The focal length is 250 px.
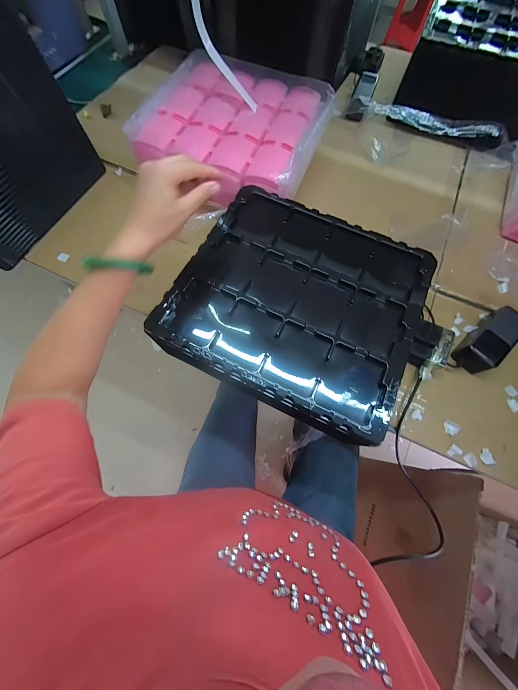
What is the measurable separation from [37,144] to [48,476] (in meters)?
0.61

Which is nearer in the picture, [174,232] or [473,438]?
[174,232]

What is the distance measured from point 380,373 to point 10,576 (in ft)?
1.31

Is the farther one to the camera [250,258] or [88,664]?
[250,258]

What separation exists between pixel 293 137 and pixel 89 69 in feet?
2.57

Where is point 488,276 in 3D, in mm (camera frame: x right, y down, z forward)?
(476, -142, 517)

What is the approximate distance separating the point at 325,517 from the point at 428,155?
3.064 ft

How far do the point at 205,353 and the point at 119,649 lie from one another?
0.27 metres

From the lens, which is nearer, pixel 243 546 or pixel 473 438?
pixel 243 546

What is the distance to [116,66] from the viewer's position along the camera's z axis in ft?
2.58

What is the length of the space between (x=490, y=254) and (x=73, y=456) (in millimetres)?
785

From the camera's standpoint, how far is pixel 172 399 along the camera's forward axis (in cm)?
123.0

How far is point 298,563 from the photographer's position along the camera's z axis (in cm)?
25.7

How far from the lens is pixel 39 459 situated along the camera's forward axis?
222 millimetres

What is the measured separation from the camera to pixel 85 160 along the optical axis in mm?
554

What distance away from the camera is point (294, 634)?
18.4 centimetres

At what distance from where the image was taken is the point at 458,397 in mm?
463

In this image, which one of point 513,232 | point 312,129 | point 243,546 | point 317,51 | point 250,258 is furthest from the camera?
point 317,51

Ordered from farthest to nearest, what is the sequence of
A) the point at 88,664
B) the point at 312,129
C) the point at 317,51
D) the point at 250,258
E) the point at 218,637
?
1. the point at 317,51
2. the point at 312,129
3. the point at 250,258
4. the point at 218,637
5. the point at 88,664

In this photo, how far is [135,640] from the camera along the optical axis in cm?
15.1

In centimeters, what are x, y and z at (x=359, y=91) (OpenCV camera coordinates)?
(26.6, -67.3, 66.2)

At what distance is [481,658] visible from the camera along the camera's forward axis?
60.9 centimetres

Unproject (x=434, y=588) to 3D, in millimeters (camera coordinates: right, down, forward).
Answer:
(315, 437, 447)
